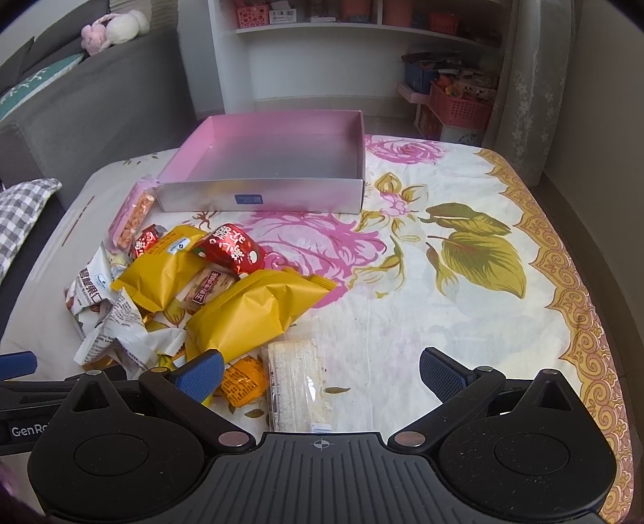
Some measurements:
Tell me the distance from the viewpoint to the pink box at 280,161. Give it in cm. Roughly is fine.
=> 40 centimetres
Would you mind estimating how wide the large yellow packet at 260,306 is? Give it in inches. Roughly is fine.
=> 2 inches
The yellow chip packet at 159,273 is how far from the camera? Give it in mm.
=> 235 millimetres
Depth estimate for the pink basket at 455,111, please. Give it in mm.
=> 806 millimetres
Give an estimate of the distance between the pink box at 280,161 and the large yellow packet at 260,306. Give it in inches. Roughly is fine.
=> 11 inches
